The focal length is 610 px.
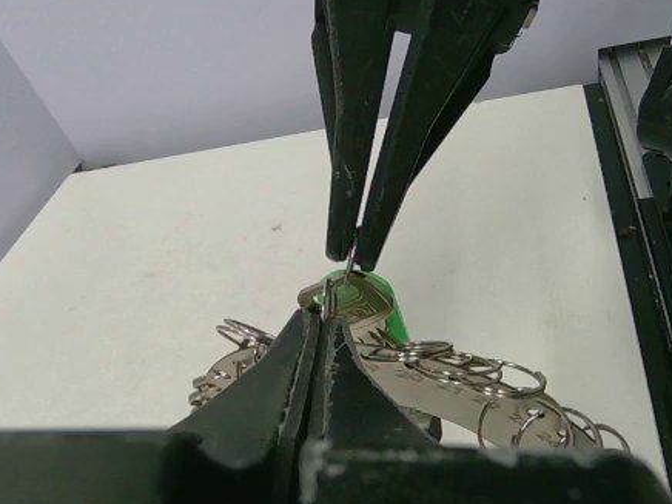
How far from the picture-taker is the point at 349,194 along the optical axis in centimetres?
14.8

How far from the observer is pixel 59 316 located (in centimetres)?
63.4

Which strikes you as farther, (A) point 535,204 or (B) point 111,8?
(B) point 111,8

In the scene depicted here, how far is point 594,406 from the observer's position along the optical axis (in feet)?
1.263

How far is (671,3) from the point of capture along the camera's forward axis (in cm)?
63.6

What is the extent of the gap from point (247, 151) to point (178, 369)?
13.28 inches

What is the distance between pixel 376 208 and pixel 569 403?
30.2 cm

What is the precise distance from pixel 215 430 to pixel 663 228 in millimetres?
474

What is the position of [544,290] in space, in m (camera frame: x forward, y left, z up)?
(0.465, -0.161, -0.030)

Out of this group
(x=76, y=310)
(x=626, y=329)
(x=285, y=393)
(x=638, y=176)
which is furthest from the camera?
(x=76, y=310)

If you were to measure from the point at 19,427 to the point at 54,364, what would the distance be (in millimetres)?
69

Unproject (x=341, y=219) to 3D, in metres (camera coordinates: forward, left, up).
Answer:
(0.151, -0.001, 0.008)

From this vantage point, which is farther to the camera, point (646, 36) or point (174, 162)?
point (174, 162)

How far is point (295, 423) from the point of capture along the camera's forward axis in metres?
0.082

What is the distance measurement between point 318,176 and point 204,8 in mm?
257

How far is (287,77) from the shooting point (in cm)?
77.6

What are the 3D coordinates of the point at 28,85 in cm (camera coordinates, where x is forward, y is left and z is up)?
(84.8, 43.0, 23.3)

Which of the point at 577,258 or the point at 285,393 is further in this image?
the point at 577,258

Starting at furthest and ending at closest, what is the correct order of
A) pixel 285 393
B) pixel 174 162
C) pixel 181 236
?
pixel 174 162, pixel 181 236, pixel 285 393

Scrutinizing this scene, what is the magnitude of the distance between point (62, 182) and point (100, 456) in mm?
948

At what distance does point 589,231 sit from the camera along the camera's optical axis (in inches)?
19.52

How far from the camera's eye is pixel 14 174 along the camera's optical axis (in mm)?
809

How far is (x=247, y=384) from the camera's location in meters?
0.097
